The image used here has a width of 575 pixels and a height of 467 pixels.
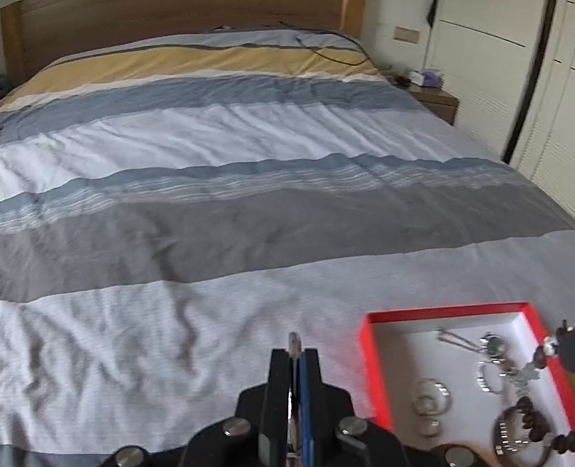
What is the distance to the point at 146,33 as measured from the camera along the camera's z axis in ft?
4.37

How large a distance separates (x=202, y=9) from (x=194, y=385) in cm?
163.3

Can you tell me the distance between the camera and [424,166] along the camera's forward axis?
2.040 ft

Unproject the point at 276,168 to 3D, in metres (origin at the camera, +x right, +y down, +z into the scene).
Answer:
(-0.018, -0.106, 0.556)

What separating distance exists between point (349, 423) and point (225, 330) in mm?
254

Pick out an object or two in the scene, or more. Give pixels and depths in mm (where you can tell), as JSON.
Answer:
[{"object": "red-rimmed white tray", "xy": [370, 368], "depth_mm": 266}, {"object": "wooden headboard", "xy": [182, 8], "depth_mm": 1311}, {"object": "bracelet", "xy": [533, 410]}, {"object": "nightstand", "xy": [438, 101], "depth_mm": 1586}]

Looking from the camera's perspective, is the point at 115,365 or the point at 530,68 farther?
the point at 530,68

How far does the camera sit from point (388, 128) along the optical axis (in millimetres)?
787

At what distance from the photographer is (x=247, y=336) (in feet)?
1.01

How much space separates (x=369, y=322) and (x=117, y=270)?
274 mm

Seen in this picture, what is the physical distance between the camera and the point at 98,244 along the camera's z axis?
1.264 feet

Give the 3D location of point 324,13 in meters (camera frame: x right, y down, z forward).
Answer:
(0.174, -1.113, 1.478)

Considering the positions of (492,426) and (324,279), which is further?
(324,279)

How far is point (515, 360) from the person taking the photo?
0.29 m

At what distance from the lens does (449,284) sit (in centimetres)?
36.9

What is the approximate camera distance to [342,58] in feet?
4.17

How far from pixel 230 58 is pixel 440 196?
39.29 inches

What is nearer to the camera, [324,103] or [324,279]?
[324,279]
